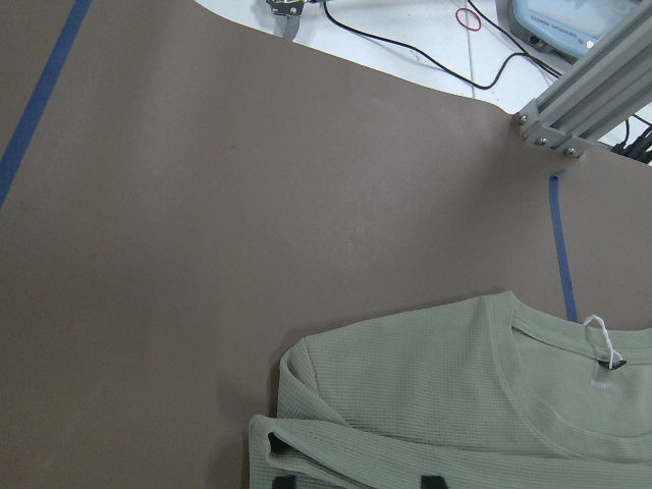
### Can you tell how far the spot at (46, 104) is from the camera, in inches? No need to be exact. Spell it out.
Eleven inches.

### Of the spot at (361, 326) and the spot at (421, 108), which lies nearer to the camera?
The spot at (361, 326).

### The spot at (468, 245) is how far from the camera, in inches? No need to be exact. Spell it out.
Fourteen inches.

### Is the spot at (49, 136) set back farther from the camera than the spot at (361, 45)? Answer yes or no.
No.

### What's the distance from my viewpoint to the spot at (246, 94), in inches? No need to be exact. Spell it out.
Fourteen inches.

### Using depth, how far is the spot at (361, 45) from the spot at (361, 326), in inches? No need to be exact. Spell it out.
Sixteen inches.

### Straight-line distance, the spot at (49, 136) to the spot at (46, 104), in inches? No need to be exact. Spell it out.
One inch.

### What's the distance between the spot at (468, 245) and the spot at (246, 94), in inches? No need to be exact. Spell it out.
Eight inches.

